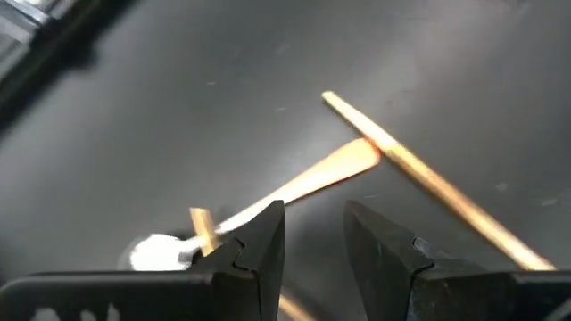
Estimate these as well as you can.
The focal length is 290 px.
farther one between point column 21, row 17 and point column 335, row 241: point column 21, row 17
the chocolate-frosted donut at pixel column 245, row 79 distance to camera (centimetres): Not in frame
straight-line distance the spoon at pixel column 307, row 182 to point column 267, row 146 (centimetres): 3.2
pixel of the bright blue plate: Not in view
